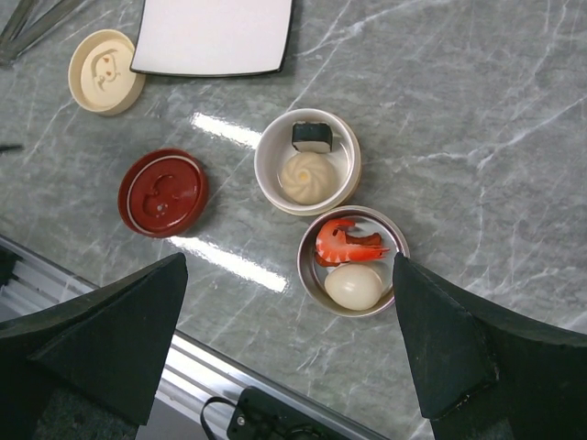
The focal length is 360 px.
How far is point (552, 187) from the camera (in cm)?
37.0
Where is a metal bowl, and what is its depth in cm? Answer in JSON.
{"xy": [370, 220], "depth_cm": 39.1}
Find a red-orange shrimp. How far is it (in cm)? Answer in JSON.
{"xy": [333, 247], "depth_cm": 37.6}
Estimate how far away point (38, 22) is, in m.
0.556
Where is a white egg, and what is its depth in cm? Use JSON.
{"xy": [353, 284], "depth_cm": 37.1}
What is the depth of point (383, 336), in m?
0.406
